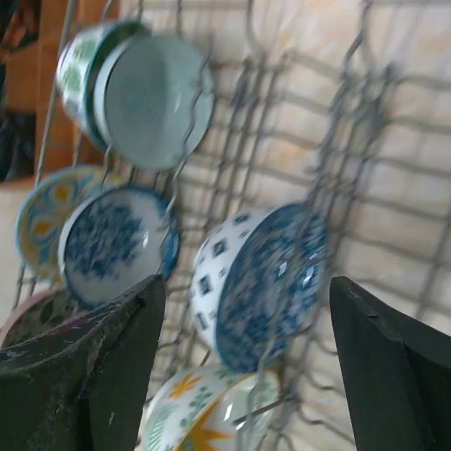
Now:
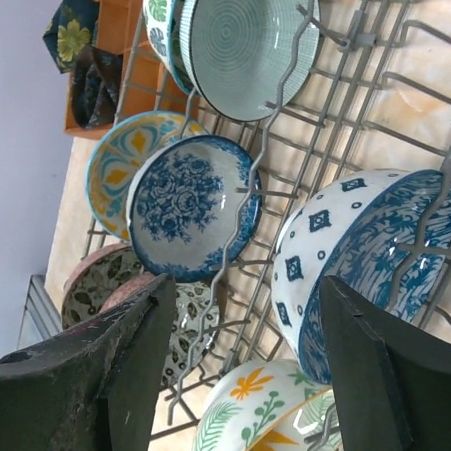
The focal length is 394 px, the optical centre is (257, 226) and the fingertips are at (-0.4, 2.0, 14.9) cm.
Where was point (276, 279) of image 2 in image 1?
[194, 295]
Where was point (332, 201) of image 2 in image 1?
[228, 231]
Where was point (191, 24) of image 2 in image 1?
[105, 94]
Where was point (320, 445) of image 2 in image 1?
[247, 426]
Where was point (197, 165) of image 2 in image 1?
[119, 211]
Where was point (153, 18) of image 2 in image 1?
[69, 89]
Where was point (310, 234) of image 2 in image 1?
[213, 258]
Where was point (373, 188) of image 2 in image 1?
[255, 220]
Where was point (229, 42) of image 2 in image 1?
[137, 106]
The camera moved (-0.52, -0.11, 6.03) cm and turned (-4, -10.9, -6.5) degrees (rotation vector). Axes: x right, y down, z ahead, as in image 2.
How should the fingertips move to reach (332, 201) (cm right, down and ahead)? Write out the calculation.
In image 1: (228, 231)
Lens distortion: small
With the camera's turn undone = (228, 231) rotated by (4, 10.9, 6.5) degrees = (304, 204)
Shift in x = 304 − 332 = -28 px
Pixels from centre = 304 − 257 = 47 px
Depth = (focal length × move right − pixels from centre × move ahead) / shift = (394 × (-0.52) − 47 × 6.03) / (-28) = (-204.88 − 283.41) / (-28) = -488.29 / (-28) = 17.4 cm
Right of the camera = (x − centre x) × depth / focal length = (332 − 257) × 17.4 / 394 = 3.3 cm
Down from the camera = (y − centre y) × depth / focal length = (201 − 226) × 17.4 / 394 = -1.1 cm
From the fingertips = (right, down, depth) − fingertips = (3.3, -1.1, 17.4) − (-0.4, 2.0, 14.9) = (3.7, -3.1, 2.5) cm
If I closed now, would that point be between the fingertips? no
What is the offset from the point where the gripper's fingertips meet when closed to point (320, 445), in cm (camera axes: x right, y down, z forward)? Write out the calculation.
In image 1: (247, 426)
Lens distortion: small
With the camera's turn undone = (247, 426) rotated by (4, 10.9, 6.5) degrees = (301, 396)
Shift in y = 396 − 445 = -49 px
Pixels from centre = 396 − 226 = 170 px
Depth = (focal length × move down − pixels from centre × move ahead) / shift = (394 × (-0.11) − 170 × 6.03) / (-49) = (-43.34 − 1025.1) / (-49) = -1068.44 / (-49) = 21.8 cm
Right of the camera ≈ 3.5 cm
Down from the camera ≈ 12.3 cm
From the fingertips = (right, down, depth) − fingertips = (3.5, 12.3, 21.8) − (-0.4, 2.0, 14.9) = (3.9, 10.3, 6.9) cm
If I closed now, would that point be between the fingertips? no
